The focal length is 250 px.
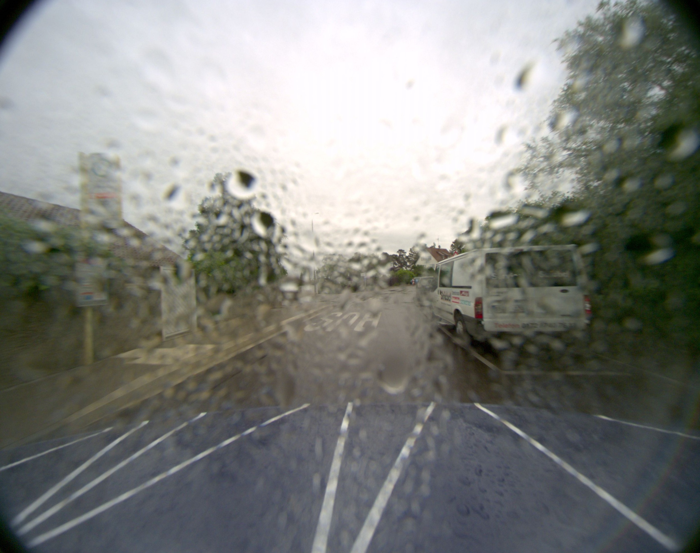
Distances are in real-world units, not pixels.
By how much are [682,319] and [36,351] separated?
1070 cm

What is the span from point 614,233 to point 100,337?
1057cm

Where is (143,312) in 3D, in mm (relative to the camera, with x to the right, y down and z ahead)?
(-4613, 742, 5451)

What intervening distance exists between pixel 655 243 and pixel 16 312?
34.3 ft

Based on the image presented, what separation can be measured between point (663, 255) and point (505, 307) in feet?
13.2

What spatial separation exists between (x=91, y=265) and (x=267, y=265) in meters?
5.97

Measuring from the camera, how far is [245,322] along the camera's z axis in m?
8.91

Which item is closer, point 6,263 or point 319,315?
point 6,263

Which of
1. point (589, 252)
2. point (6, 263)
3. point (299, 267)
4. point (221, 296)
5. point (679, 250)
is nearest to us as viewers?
point (6, 263)

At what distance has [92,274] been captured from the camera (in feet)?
14.1

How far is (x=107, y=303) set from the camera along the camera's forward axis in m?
4.72

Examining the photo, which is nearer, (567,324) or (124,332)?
(567,324)

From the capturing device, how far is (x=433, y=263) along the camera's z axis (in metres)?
75.6

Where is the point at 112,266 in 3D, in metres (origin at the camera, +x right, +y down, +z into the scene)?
(-4.64, -0.26, 4.76)

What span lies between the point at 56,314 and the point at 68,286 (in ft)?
1.61

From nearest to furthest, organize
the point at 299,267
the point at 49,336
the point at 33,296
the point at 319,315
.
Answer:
the point at 33,296 → the point at 49,336 → the point at 319,315 → the point at 299,267

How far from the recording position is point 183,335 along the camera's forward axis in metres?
6.81

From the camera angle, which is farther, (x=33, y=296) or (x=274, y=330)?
(x=274, y=330)

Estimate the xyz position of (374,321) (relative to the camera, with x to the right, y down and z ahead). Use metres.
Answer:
(0.88, 1.61, 9.43)

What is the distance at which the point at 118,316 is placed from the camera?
491cm

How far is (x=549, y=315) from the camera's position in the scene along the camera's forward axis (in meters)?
4.16

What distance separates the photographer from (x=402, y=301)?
16.5 m

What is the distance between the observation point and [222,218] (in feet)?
34.9
